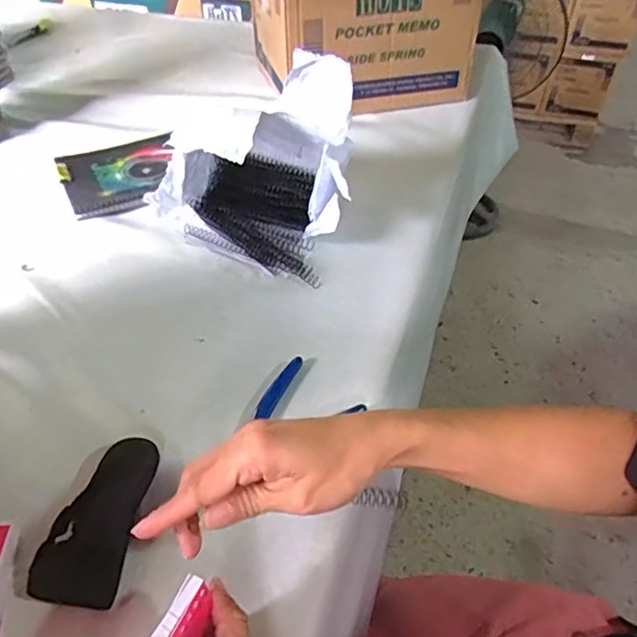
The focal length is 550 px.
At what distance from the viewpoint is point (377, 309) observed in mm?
565

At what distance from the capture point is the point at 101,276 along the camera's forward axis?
607 millimetres

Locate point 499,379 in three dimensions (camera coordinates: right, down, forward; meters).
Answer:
(0.500, 0.168, 1.531)

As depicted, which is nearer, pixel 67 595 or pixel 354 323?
pixel 67 595

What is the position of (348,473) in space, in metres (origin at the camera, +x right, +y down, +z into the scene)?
(0.017, 0.086, 0.307)

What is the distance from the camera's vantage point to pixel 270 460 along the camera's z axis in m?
0.298

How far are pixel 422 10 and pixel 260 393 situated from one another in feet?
2.060

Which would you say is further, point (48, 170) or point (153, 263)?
point (48, 170)

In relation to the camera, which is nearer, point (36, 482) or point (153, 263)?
point (36, 482)

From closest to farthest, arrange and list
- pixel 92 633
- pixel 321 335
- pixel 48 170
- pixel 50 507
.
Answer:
pixel 92 633 → pixel 50 507 → pixel 321 335 → pixel 48 170

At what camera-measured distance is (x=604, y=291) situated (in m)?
1.703

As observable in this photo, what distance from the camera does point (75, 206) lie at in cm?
68.1

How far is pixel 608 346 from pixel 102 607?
1578 millimetres

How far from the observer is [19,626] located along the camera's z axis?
34.6 centimetres

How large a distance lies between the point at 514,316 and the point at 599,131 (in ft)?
4.228

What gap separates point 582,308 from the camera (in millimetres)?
1675

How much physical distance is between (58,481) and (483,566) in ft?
3.293

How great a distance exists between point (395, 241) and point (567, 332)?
3.875 ft

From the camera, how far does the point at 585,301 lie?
1688mm

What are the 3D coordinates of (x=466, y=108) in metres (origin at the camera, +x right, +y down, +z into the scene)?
(0.250, -0.353, 0.932)

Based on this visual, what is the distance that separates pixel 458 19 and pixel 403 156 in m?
0.233

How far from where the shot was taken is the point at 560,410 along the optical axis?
36.5 centimetres

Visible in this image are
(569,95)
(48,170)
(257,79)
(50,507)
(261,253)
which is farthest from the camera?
(569,95)
